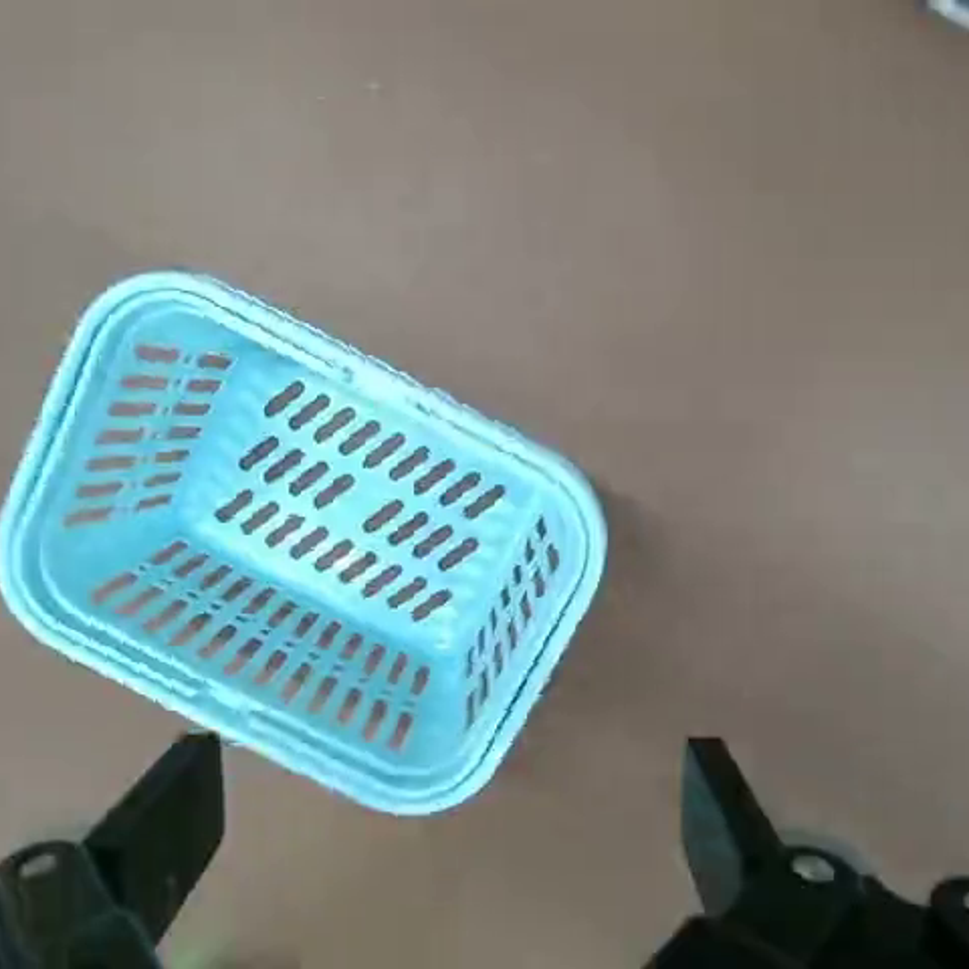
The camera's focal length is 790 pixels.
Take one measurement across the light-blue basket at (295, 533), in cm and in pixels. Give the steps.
Physical span ≈ 32.1 cm
Opposite edges: (39, 418), (550, 673)
Span in pixels = √((550 - 39)² + (673 - 418)²) = 571 px
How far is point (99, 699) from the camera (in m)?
0.655
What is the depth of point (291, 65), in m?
0.573
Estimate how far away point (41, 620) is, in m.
0.453
